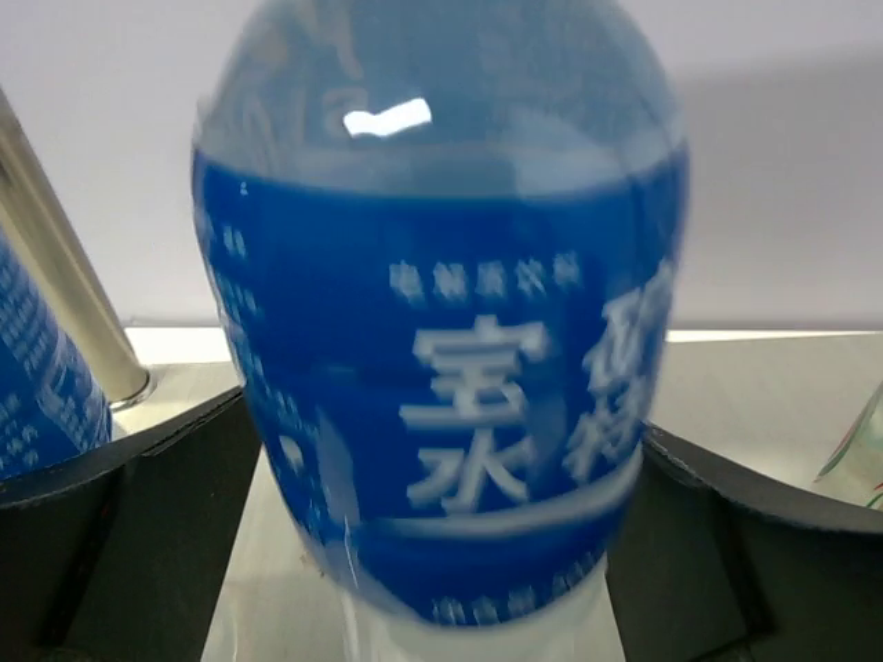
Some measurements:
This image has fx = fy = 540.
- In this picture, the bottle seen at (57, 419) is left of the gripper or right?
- Left, that's it.
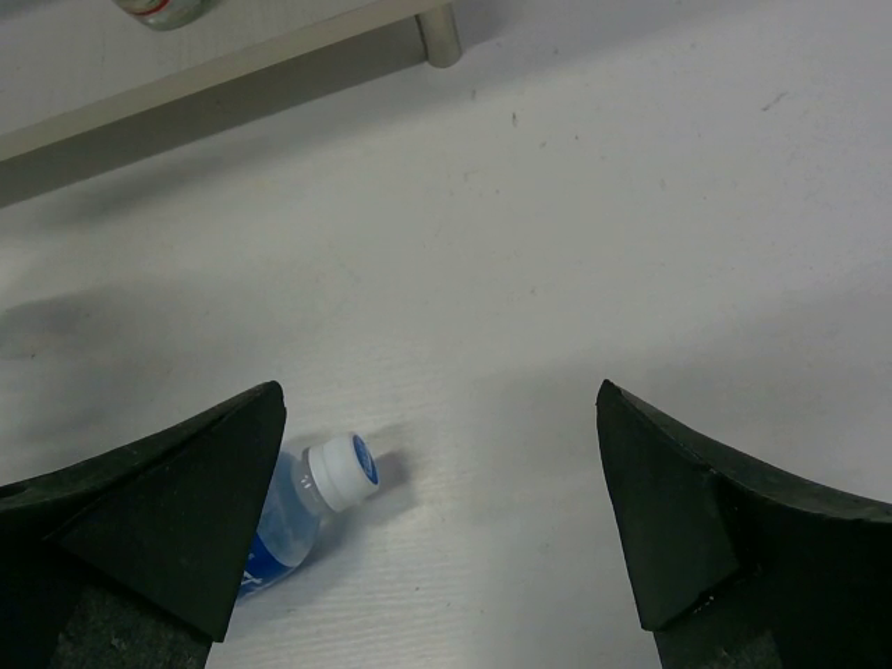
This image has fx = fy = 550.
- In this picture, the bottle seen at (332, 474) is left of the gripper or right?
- Left, that's it.
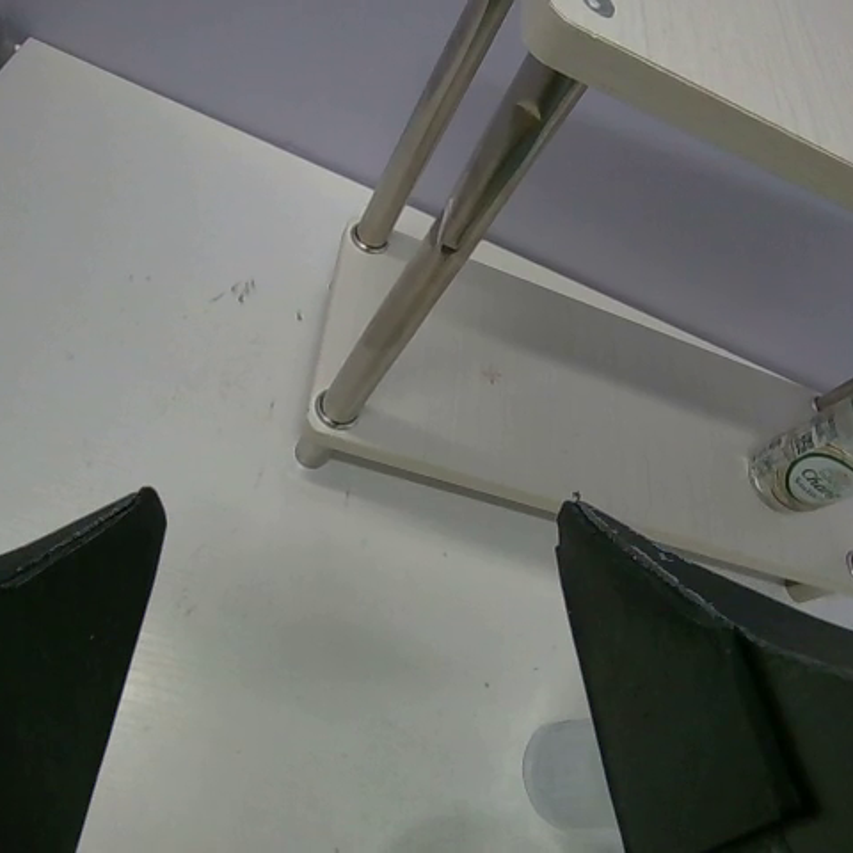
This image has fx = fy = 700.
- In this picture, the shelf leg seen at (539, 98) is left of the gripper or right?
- Right, that's it.
